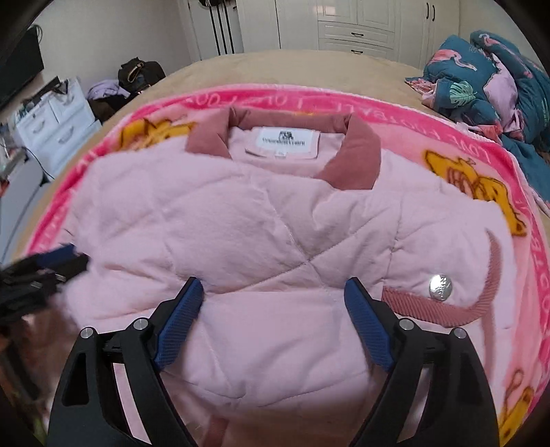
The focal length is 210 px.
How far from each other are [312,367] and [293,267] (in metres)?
0.05

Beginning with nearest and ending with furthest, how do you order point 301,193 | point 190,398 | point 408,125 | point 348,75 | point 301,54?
point 190,398
point 301,193
point 408,125
point 348,75
point 301,54

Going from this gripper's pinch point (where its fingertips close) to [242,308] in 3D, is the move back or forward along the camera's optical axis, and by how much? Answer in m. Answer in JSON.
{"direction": "back", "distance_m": 0.032}

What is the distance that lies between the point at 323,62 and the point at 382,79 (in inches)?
11.24

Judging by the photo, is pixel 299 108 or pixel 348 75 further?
pixel 348 75

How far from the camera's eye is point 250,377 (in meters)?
0.08

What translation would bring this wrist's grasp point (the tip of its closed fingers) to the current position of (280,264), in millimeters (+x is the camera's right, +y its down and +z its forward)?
(2, -16, -20)

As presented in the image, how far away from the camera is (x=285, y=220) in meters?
0.12

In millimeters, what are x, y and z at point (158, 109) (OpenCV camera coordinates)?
(-295, -299, 423)

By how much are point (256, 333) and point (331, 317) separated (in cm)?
3.6

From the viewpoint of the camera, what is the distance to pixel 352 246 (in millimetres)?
108

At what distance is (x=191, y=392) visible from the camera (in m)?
0.07

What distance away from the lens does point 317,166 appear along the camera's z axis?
0.703 feet

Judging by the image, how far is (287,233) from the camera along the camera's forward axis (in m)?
0.12

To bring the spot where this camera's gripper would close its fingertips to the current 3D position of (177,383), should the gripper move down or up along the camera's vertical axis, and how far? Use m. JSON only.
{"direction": "down", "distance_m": 0.040}

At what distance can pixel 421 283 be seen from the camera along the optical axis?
0.290 feet

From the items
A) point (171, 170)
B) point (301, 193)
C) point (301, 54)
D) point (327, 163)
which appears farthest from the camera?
point (301, 54)

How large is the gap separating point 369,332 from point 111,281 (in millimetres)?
146

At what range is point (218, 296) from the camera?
10.6cm

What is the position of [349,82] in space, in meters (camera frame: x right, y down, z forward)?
(0.234, -0.441, 0.508)

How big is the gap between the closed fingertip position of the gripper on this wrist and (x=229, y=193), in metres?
0.06

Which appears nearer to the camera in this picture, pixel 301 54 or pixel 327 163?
pixel 327 163

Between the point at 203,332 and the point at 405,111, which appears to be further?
the point at 405,111

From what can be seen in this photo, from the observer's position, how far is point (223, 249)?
113 millimetres

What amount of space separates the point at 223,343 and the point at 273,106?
1.291ft

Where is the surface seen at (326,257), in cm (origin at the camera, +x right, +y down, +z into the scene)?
(2.8, 1.7, 10.8)

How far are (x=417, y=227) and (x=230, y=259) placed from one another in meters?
0.11
